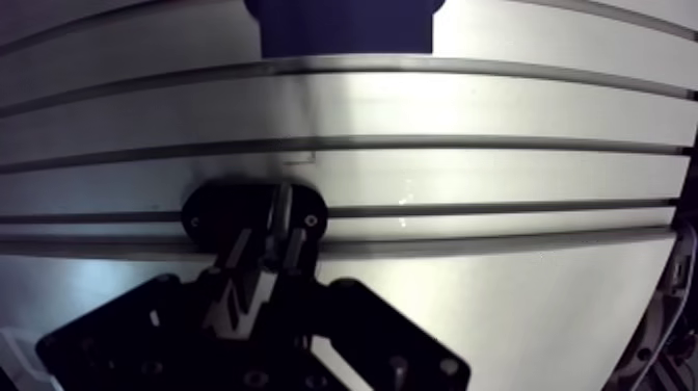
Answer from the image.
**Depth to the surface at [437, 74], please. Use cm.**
approx. 23.1cm

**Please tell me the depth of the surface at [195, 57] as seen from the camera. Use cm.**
approx. 22.4cm

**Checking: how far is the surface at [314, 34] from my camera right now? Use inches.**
approx. 6.1in

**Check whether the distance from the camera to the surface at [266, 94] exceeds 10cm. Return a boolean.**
true

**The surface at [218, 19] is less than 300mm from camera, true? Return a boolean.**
true

